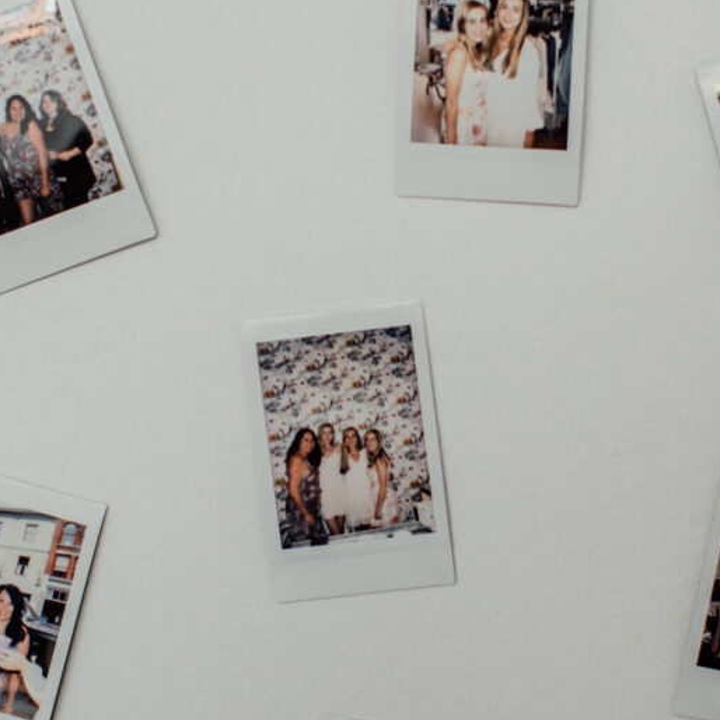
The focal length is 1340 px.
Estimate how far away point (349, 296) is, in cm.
40.8
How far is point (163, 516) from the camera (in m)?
0.41
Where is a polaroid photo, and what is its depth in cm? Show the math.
Pixel: (349, 453)
Edges: (328, 311), (366, 590)
Span in the image = √((366 − 328)² + (590 − 311)²) = 282 px
Real span ≈ 8.5 cm
Depth = focal length × real span / span in the image = 1340 × 8.5 / 282 = 40.4 cm
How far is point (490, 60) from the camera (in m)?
0.40
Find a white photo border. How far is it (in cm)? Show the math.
Pixel: (331, 559)
Edges: (331, 310), (363, 591)
Span in the image = √((363 − 331)² + (591 − 310)²) = 283 px
Real span ≈ 8.6 cm
Depth = focal length × real span / span in the image = 1340 × 8.6 / 283 = 40.7 cm
